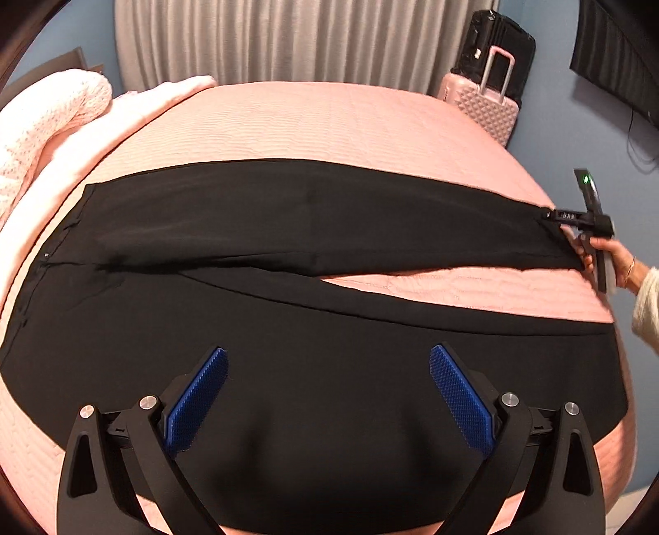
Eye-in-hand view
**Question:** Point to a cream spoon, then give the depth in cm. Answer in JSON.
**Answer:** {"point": null, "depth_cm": null}

**Question:** Locate the black pants and estimate the distance from the camera (cm). Answer in JSON.
**Answer:** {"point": [288, 231], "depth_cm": 23}

**Question:** Give the pixel coordinates of a pink quilted bed. Answer in JSON.
**Answer:** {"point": [350, 124]}

**Question:** Give the pixel coordinates of a pink suitcase. Answer in JSON.
**Answer:** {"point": [482, 103]}

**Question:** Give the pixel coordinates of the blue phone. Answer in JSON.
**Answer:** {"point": null}

